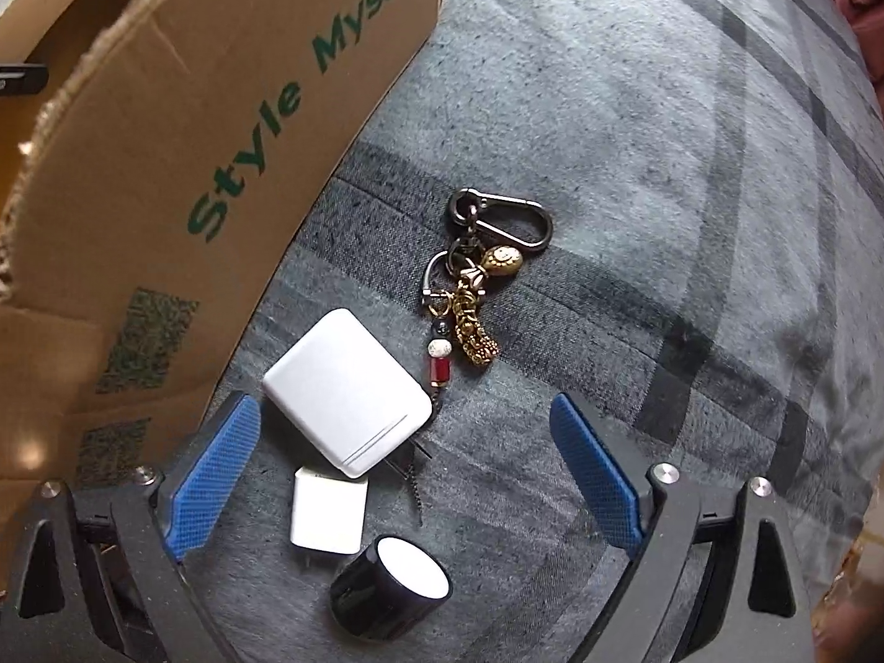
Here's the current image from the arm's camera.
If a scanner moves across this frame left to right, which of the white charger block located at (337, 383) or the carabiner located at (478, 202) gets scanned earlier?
The white charger block.
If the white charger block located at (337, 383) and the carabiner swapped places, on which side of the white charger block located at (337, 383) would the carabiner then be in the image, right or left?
Left.
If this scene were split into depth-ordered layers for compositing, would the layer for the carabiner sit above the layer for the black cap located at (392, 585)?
No.
